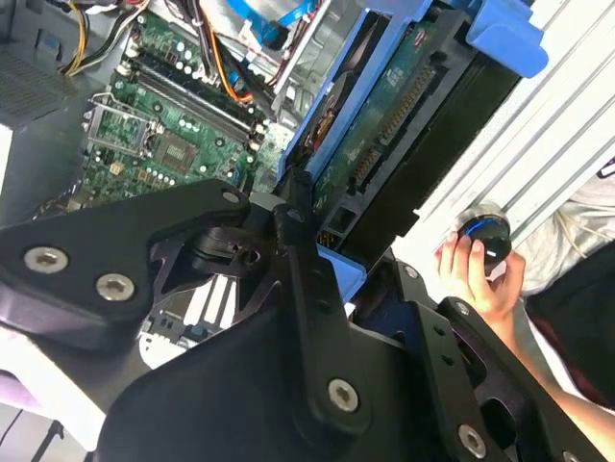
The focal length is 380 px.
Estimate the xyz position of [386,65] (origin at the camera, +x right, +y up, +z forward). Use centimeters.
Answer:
(2.6, 5.2, 12.2)

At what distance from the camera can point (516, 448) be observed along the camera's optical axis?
0.085 m

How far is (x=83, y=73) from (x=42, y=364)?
431 mm

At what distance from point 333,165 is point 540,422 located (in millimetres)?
92

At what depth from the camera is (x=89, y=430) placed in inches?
2.42

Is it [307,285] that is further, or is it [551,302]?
[551,302]

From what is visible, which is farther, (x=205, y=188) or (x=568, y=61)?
(x=568, y=61)

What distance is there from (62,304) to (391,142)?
8.7 centimetres

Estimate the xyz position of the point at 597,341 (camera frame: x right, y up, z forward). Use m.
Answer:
(0.569, -0.218, 0.736)

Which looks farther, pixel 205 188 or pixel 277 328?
pixel 205 188

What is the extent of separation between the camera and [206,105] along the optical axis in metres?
0.402

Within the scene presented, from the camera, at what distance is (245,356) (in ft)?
0.233

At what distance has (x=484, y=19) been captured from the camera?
8.9 centimetres

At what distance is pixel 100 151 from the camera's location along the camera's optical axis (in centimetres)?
43.0

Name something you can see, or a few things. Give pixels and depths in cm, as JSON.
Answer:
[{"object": "disk", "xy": [404, 126], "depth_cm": 10.5}]

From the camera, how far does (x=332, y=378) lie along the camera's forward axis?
0.213 ft

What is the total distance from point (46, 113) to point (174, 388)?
13.79 inches

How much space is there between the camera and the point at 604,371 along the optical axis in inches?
28.67
